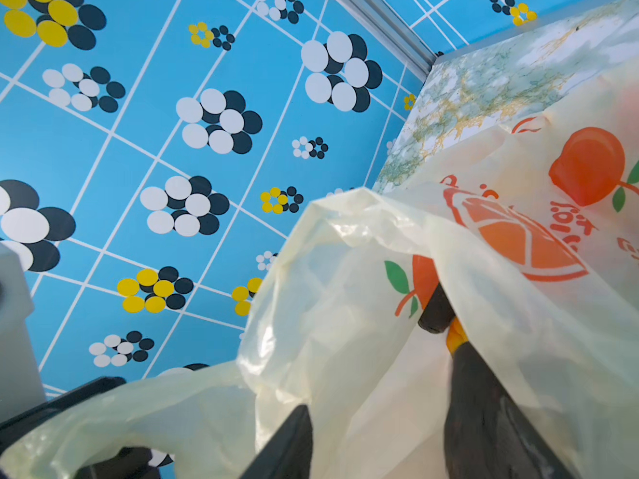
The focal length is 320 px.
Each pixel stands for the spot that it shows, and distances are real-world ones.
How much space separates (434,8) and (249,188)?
416 millimetres

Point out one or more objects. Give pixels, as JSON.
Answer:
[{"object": "plastic bag", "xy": [616, 255]}]

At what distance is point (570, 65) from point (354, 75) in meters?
0.40

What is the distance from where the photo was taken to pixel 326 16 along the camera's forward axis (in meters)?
0.57

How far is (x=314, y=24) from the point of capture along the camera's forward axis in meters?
0.57

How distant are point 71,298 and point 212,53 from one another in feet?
1.36

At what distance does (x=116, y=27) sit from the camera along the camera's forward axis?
1.741ft

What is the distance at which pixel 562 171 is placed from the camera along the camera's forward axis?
17.6cm

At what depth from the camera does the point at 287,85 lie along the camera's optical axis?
58.8cm

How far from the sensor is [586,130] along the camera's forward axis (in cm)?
16.5

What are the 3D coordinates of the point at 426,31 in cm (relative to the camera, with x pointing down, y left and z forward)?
(-34.9, -19.0, 54.3)

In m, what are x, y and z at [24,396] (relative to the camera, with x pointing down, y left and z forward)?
(0.065, 0.125, 0.182)

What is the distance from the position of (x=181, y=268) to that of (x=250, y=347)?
546mm

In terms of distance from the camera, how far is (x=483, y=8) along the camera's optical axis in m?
0.41

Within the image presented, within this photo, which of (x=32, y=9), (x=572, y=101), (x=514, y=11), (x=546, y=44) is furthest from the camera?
(x=32, y=9)

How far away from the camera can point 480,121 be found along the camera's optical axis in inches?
14.17

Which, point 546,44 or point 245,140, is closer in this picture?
point 546,44

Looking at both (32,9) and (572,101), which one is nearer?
(572,101)
